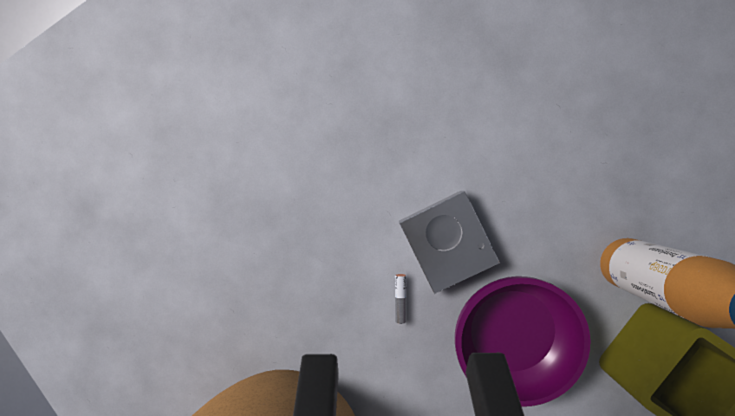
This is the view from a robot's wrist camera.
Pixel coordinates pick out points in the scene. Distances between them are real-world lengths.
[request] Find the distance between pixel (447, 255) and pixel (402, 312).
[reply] About 6.8 centimeters.
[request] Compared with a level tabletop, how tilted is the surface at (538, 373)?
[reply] About 42 degrees.
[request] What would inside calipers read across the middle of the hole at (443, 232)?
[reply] About 3.1 centimeters.
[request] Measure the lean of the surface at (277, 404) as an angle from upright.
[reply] About 2 degrees.
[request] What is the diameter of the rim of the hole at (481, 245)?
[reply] About 0.6 centimeters.
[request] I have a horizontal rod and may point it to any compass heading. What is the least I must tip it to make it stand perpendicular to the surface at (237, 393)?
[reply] About 5 degrees.
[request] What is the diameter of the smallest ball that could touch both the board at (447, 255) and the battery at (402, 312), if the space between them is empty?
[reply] About 1.6 centimeters.
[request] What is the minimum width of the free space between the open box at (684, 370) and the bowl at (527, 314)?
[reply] About 3.0 centimeters.
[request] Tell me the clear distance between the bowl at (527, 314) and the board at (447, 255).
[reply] About 1.1 centimeters.
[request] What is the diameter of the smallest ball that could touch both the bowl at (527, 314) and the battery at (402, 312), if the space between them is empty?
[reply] About 4.5 centimeters.
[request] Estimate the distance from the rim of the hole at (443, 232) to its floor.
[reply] About 0.5 centimeters.
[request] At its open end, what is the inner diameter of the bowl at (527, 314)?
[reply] About 10.1 centimeters.
